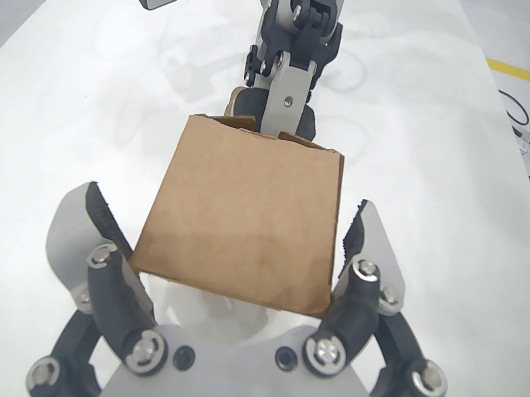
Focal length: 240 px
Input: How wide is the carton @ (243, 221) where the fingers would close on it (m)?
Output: Approx. 0.08 meters.
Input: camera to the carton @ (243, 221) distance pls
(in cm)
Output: Approx. 11 centimeters.
